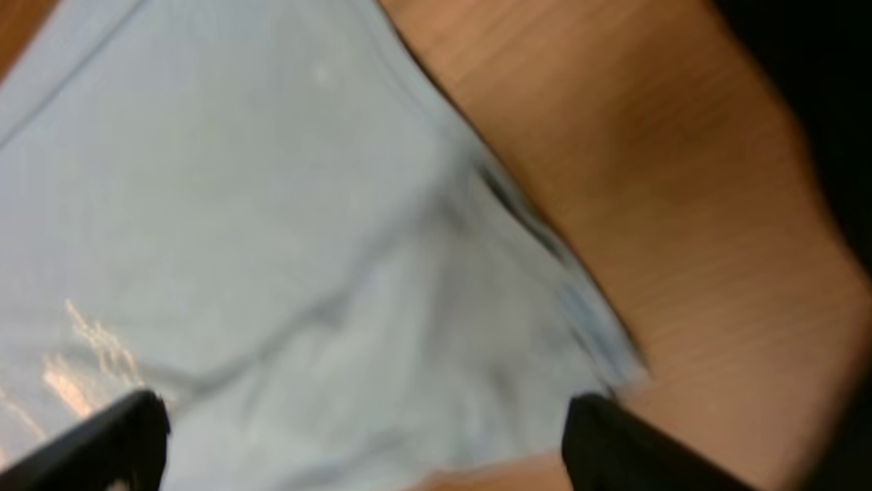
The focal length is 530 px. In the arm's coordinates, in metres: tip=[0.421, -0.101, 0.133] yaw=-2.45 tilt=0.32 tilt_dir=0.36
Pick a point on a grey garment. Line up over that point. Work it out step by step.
Grey garment: pixel (217, 222)
Going straight down, the gripper lands at: (468, 205)
Error right in the image ≈ -0.128 m
Error up in the image ≈ -0.021 m
Image right, in the arm's axes = (cos(yaw), sin(yaw)) = (cos(-2.45), sin(-2.45)) = (-0.770, -0.638)
Image up, in the arm's axes = (-sin(yaw), cos(yaw)) = (0.638, -0.770)
Move = error right × image right + error up × image up = -0.128 × (-0.770, -0.638) + (-0.021) × (0.638, -0.770) = (0.085, 0.098) m
Goal = tip + move = (0.421, -0.101) + (0.085, 0.098) = (0.506, -0.003) m
Length of the move = √(0.085² + 0.098²) = 0.130 m
Lined up already (within 0.02 m)? 0.130 ≥ 0.02, so no
